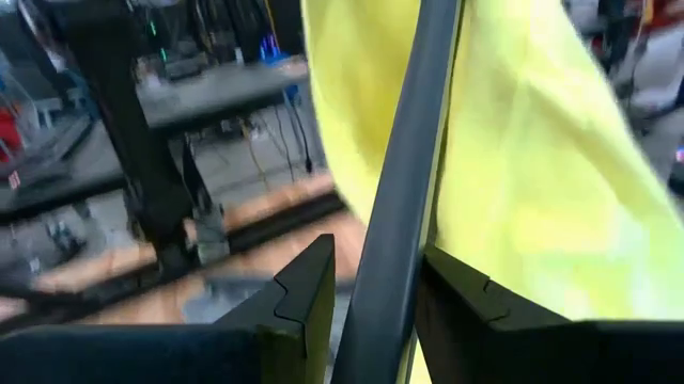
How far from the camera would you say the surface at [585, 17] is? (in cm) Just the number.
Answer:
82.7
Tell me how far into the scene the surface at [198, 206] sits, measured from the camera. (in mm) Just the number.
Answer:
696
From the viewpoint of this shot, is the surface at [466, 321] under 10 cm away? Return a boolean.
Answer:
true
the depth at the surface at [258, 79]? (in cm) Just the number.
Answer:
96.2
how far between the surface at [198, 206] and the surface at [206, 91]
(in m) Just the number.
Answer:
0.395
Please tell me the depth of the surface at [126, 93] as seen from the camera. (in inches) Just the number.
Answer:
16.5
